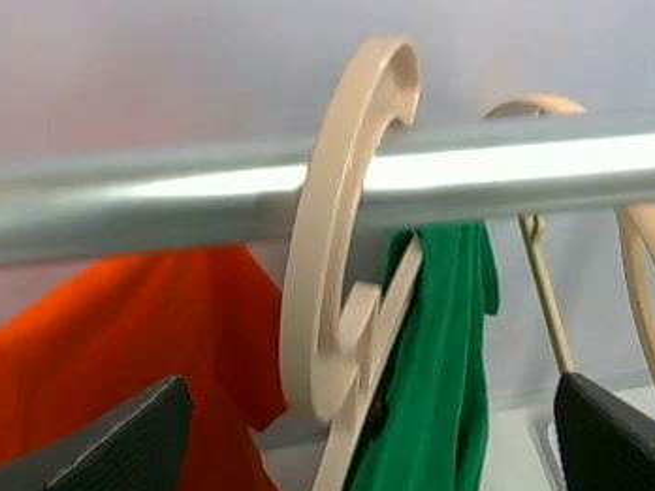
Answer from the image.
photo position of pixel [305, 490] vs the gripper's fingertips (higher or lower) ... lower
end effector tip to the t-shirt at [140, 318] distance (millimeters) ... 193
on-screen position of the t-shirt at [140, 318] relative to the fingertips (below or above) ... above
